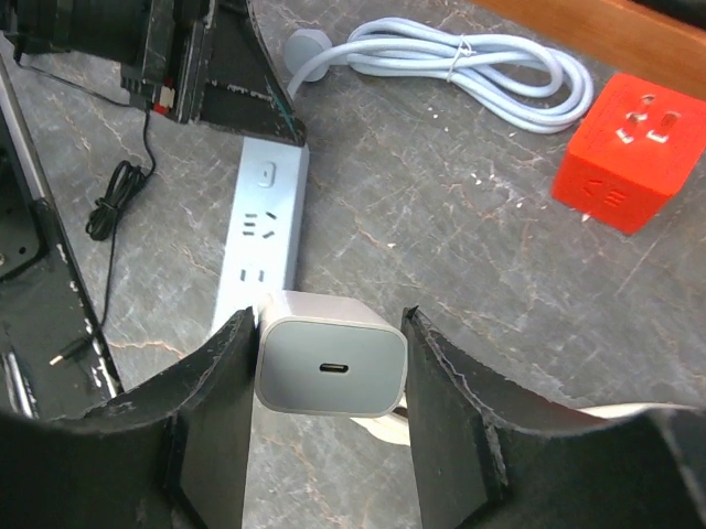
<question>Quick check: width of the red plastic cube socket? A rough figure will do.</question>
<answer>6 centimeters</answer>
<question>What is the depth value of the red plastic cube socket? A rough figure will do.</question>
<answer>26 centimeters</answer>
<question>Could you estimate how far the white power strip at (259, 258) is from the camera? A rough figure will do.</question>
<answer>31 centimeters</answer>
